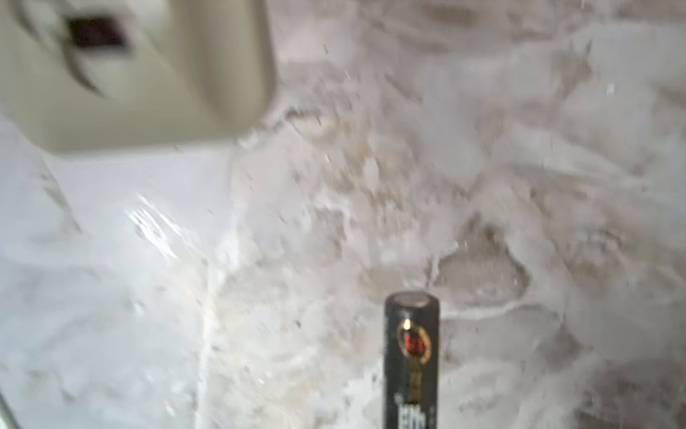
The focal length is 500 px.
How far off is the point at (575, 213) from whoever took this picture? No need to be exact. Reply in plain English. Its depth is about 0.19 metres.
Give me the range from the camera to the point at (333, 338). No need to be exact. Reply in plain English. Estimated at 0.20 metres.
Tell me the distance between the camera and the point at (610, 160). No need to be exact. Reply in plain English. Approximately 0.19 metres.
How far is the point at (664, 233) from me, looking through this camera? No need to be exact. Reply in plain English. Estimated at 0.18 metres.
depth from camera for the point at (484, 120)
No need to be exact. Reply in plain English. That's 0.20 metres.
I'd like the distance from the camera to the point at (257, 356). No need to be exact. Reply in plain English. I'd say 0.21 metres.
